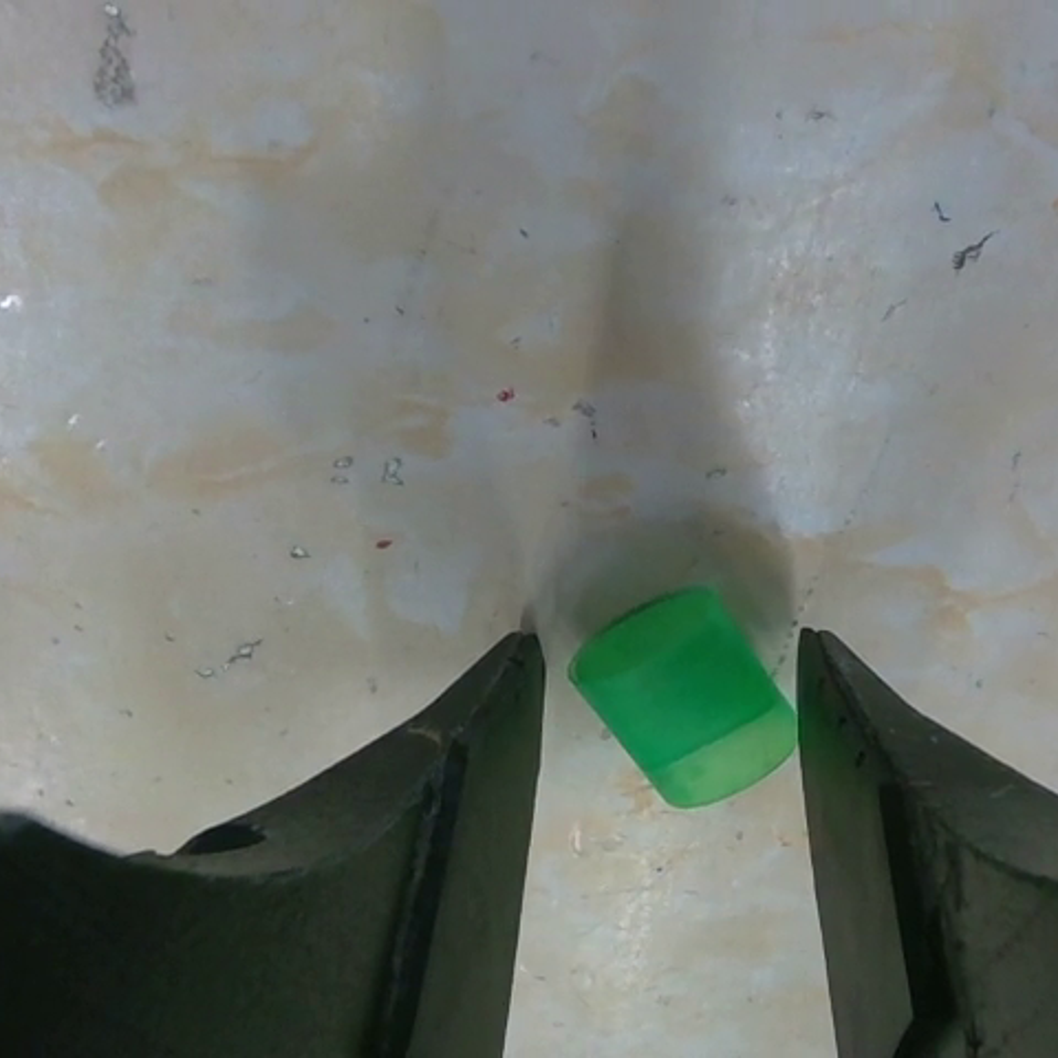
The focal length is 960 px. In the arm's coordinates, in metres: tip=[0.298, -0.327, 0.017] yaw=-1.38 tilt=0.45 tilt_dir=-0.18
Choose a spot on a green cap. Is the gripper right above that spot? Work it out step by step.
Green cap: at (675, 684)
Going straight down, the gripper lands at: (668, 653)
Error right in the image ~ 0.000 m
Error up in the image ~ -0.001 m
Image right, in the arm's axes = (cos(yaw), sin(yaw)) = (cos(-1.38), sin(-1.38)) = (0.190, -0.982)
Image up, in the arm's axes = (-sin(yaw), cos(yaw)) = (0.982, 0.190)
Move = error right * image right + error up * image up = 0.000 * (0.190, -0.982) + (-0.001) * (0.982, 0.190) = (-0.001, 0.000) m
New position = tip + move = (0.298, -0.327) + (-0.001, 0.000) = (0.297, -0.327) m
Length of the move = sqrt((-0.001)**2 + 0.000**2) = 0.001 m
Lined up (within 0.02 m)? 0.001 < 0.02, so yes
